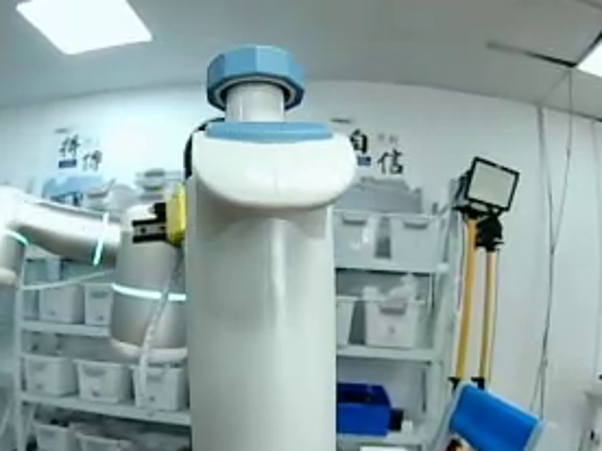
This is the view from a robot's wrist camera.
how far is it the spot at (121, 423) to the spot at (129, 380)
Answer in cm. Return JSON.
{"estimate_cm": 39.5}
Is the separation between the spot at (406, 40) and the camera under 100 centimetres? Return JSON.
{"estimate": false}
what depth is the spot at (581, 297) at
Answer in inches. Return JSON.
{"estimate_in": 103.5}
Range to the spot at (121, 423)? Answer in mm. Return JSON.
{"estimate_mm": 2393}
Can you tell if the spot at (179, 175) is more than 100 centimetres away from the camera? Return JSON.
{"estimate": true}
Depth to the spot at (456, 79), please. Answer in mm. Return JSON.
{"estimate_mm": 2794}
